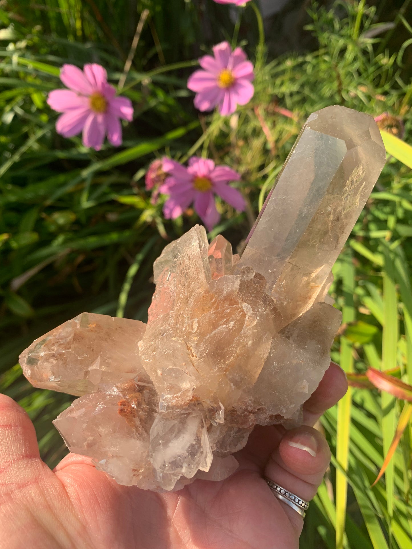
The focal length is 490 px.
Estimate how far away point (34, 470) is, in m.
0.191
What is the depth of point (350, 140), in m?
0.177
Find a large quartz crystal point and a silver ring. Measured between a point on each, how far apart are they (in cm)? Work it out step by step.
Large quartz crystal point: at (314, 206), depth ~ 18.4 cm
Silver ring: at (288, 498), depth ~ 20.8 cm
Difference in the image plane ~ 12.2 cm
Depth difference = 20.8 - 18.4 = 2.4 cm
Distance = sqrt(difference in the image plane**2 + depth difference**2) = sqrt(12.2**2 + 2.4**2) = 12.4 cm
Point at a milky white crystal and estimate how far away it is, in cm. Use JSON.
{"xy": [218, 326], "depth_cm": 18.1}
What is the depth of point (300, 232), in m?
0.187
